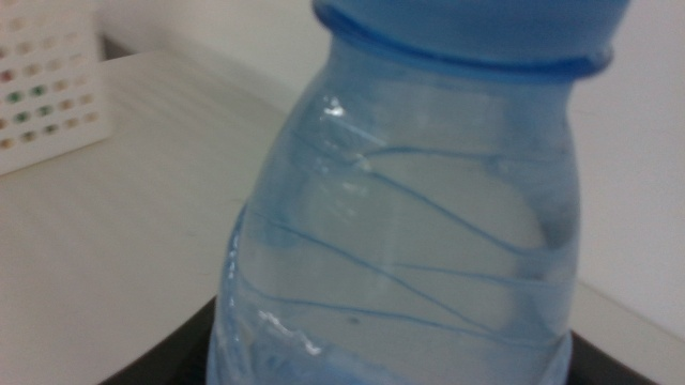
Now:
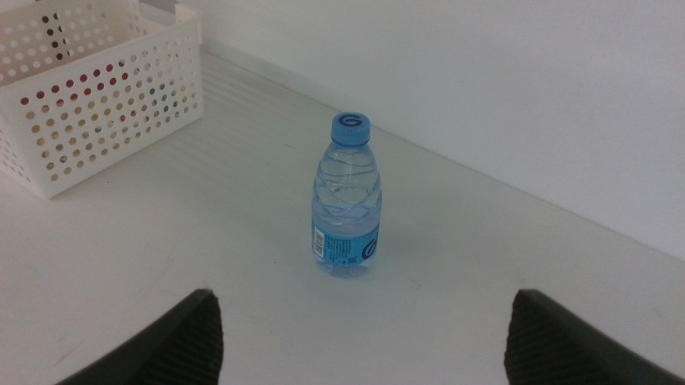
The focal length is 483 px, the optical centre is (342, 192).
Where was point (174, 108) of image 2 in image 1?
[45, 118]
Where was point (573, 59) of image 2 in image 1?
out of view
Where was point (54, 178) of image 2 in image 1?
out of view
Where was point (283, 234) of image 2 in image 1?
out of view
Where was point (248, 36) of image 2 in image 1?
[216, 23]
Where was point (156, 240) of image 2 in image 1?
out of view
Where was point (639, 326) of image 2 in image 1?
out of view
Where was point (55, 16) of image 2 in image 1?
out of view
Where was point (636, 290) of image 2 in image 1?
out of view
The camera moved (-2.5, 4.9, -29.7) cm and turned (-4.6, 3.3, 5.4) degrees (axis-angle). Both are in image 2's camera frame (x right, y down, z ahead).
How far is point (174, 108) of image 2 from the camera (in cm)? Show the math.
In image 1: (45, 118)
Lens distortion: small
Without the rotation = (45, 118) rotated by (4.6, -3.3, -5.4) degrees = (-7, 105)
Disparity in x = -7 − 174 = -181 px
Pixels from centre = -7 − 342 = -349 px
Depth = (focal length × move right − pixels from centre × move ahead) ÷ disparity = (483 × (-2.5) − (-349) × (-29.7)) ÷ (-181) = (-1207.5 − 10365.3) ÷ (-181) = -11572.8 ÷ (-181) = 63.9 cm
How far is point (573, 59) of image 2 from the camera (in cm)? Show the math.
In image 1: out of view, so can't triangulate
Depth ≈ 48.2 cm
